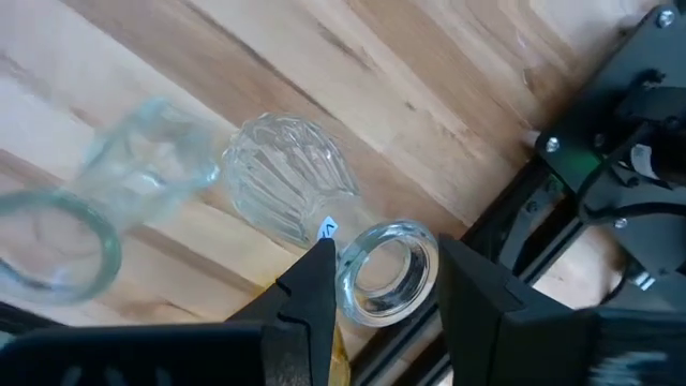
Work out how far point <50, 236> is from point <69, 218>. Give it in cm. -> 1.8
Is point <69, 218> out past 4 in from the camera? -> Yes.
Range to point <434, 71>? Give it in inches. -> 9.2
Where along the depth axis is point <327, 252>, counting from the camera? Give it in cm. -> 9.3
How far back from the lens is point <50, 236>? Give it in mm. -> 215
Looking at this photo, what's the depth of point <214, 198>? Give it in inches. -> 9.0
